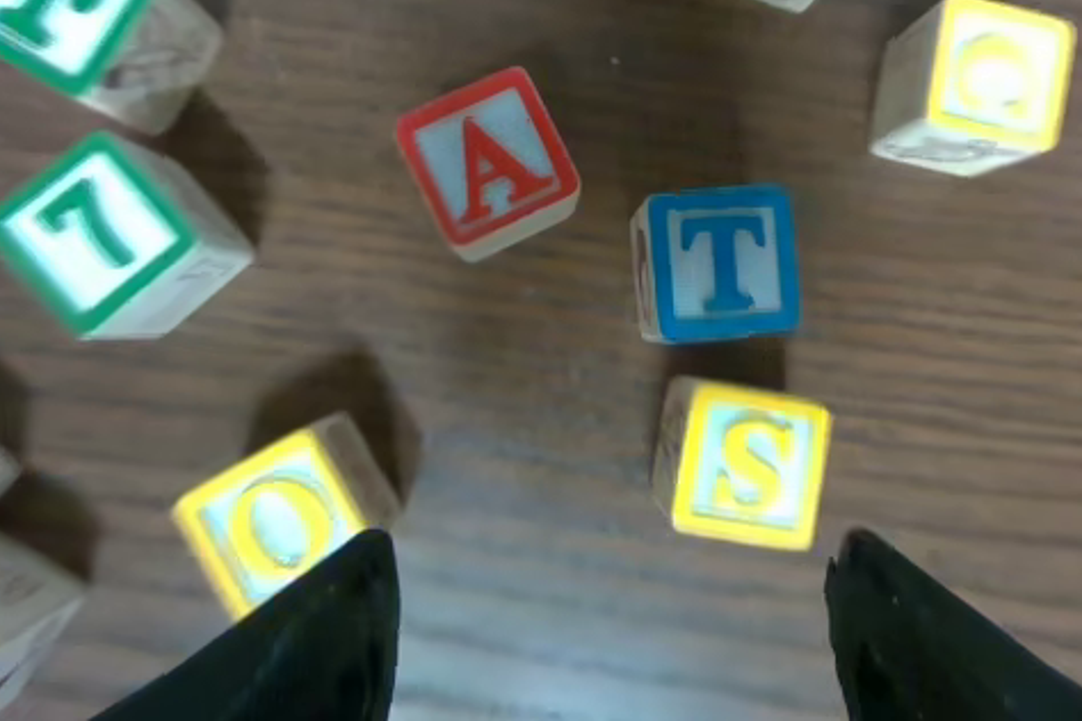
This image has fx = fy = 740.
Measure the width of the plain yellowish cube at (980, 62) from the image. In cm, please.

roughly 4.1 centimeters

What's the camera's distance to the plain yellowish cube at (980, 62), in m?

Roughly 0.158 meters from the viewpoint.

